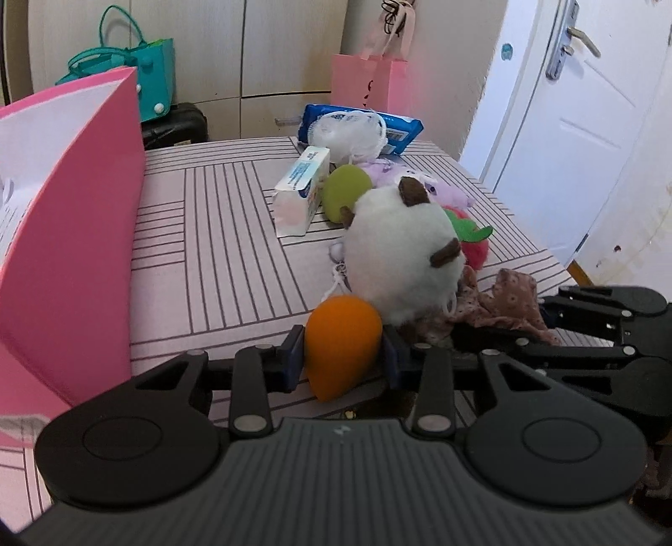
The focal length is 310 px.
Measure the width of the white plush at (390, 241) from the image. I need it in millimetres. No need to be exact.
59 millimeters

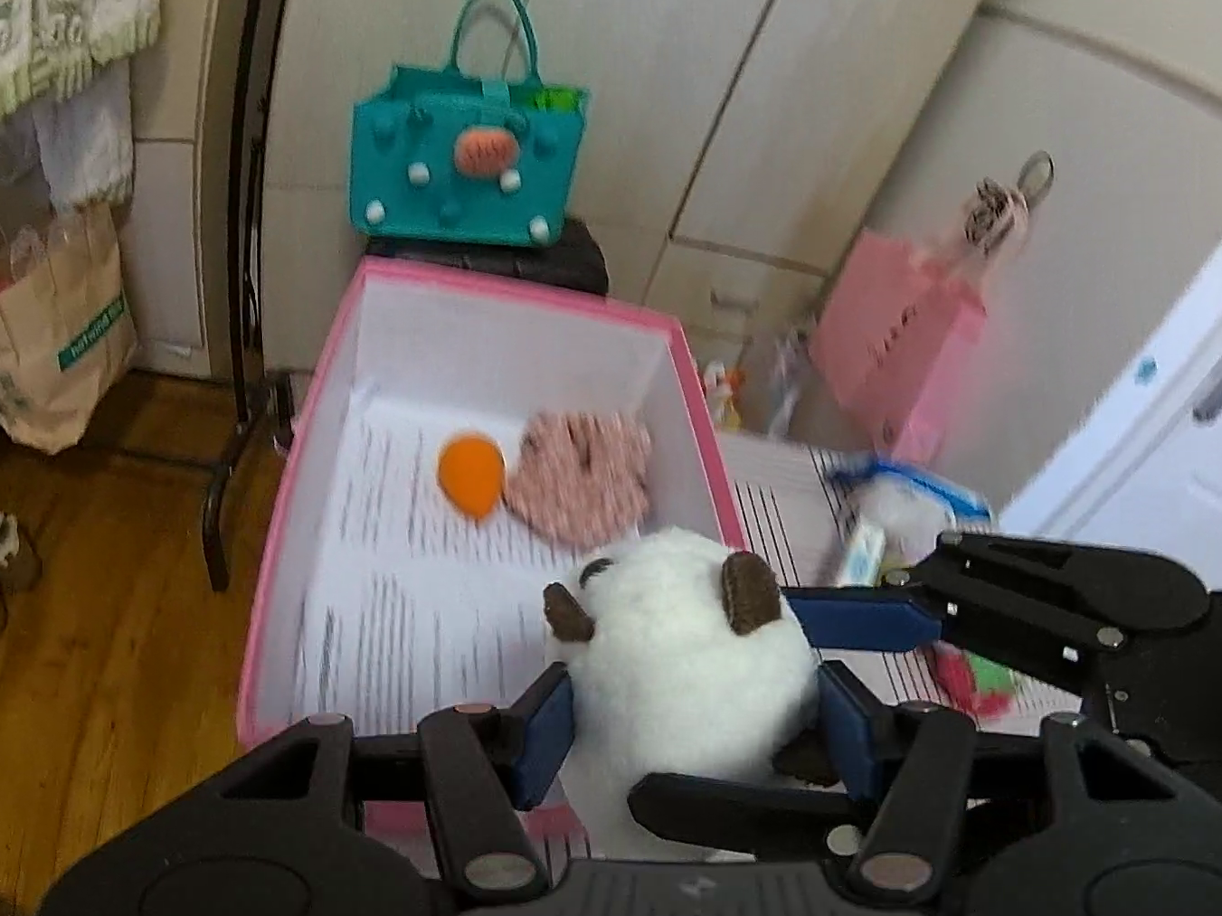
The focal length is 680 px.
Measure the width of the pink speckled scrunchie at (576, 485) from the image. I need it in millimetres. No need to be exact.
86 millimeters

